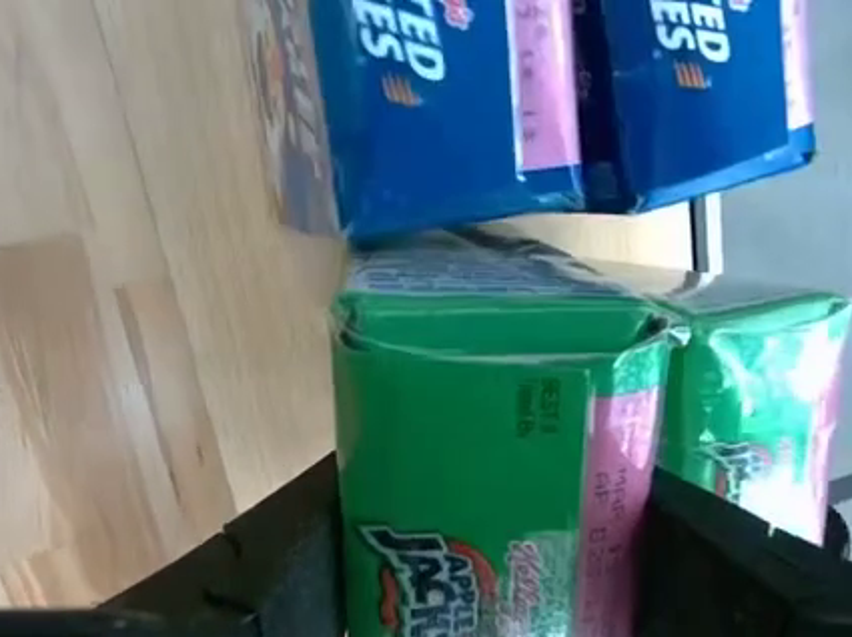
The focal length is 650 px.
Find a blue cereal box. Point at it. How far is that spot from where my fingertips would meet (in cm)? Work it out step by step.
Where the fingertips would meet: at (485, 475), depth ≈ 10.9 cm
Blue cereal box: at (444, 71), depth ≈ 9.7 cm
Forward = object depth - fingertip depth = 9.7 - 10.9 = -1.2 cm
Right of the fingertips ≈ -0.7 cm
Down from the fingertips ≈ -6.2 cm
Straight-line distance = √(forward² + right² + down²) = √((-1.2)² + (-0.7)² + (-6.2)²) = 6.4 cm
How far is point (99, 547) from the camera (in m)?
0.264
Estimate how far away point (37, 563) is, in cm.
25.8
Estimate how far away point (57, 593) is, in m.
0.263
